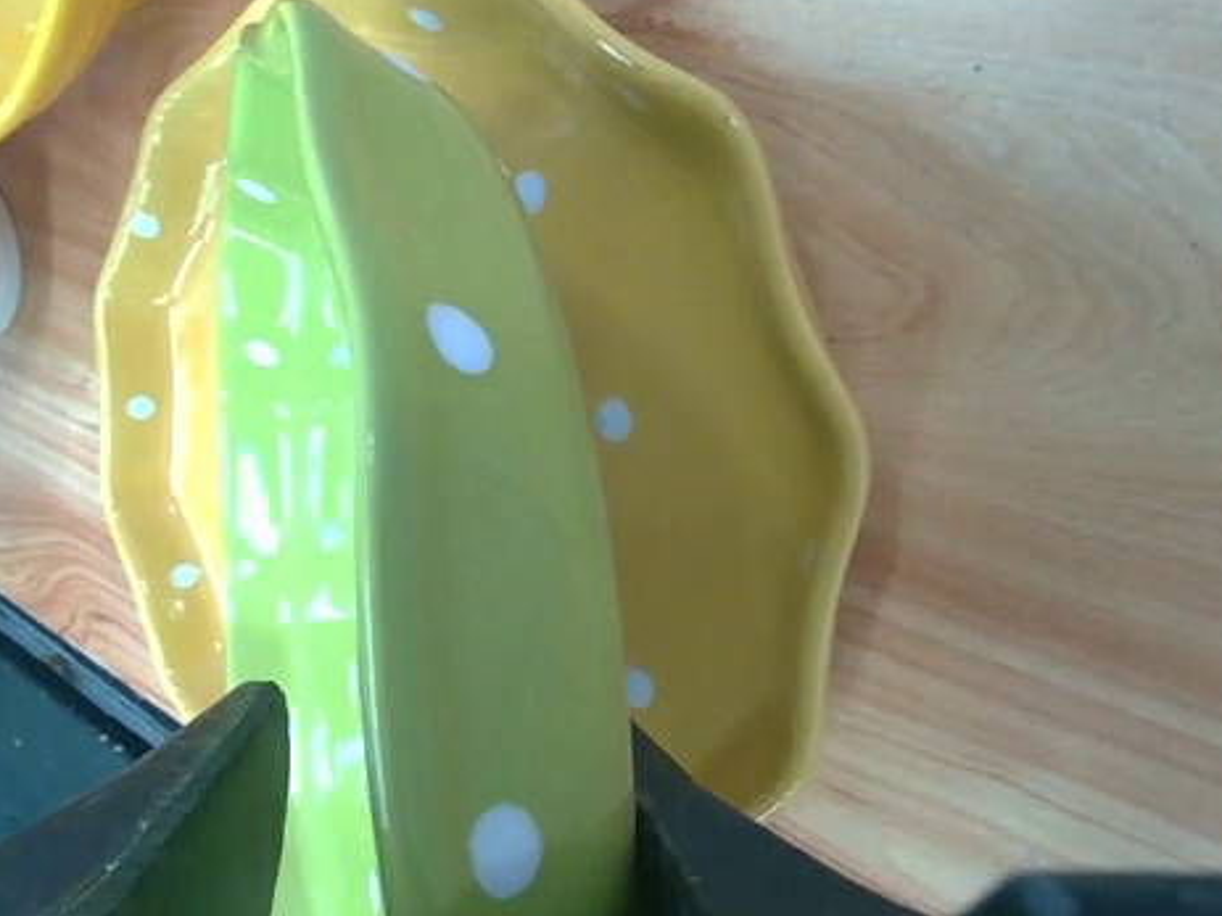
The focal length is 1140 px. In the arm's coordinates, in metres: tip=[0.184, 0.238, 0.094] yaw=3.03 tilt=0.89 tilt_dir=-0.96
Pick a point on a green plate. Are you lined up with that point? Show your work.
Green plate: pixel (420, 605)
Going straight down, the gripper lands at: (692, 596)
Gap right in the picture ≈ 0.029 m (measured in the arm's xy plane; from this camera angle, the point appears left of the landing spot)
Gap up in the picture ≈ 0.026 m
Picture right, in the arm's axes = (cos(yaw), sin(yaw)) = (cos(3.03), sin(3.03)) = (-0.994, 0.111)
Picture up, in the arm's axes = (-sin(yaw), cos(yaw)) = (-0.111, -0.994)
Move = gap right × picture right + gap up × picture up = 0.029 × (-0.994, 0.111) + 0.026 × (-0.111, -0.994) = (-0.032, -0.023) m
New position = tip + move = (0.184, 0.238) + (-0.032, -0.023) = (0.152, 0.215) m
Length of the move = √((-0.032)² + (-0.023)²) = 0.039 m
Lined up (within 0.02 m)? 0.039 ≥ 0.02, so no
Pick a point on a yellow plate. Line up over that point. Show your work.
Yellow plate: pixel (732, 447)
Going straight down, the gripper lands at: (692, 596)
Gap right in the picture ≈ 0.006 m
Gap up in the picture ≈ 0.027 m
Picture right, in the arm's axes = (cos(yaw), sin(yaw)) = (cos(3.03), sin(3.03)) = (-0.994, 0.111)
Picture up, in the arm's axes = (-sin(yaw), cos(yaw)) = (-0.111, -0.994)
Move = gap right × picture right + gap up × picture up = 0.006 × (-0.994, 0.111) + 0.027 × (-0.111, -0.994) = (-0.009, -0.026) m
New position = tip + move = (0.184, 0.238) + (-0.009, -0.026) = (0.175, 0.212) m
Length of the move = √((-0.009)² + (-0.026)²) = 0.028 m
Lined up before the move (within 0.02 m)? 0.028 ≥ 0.02, so no
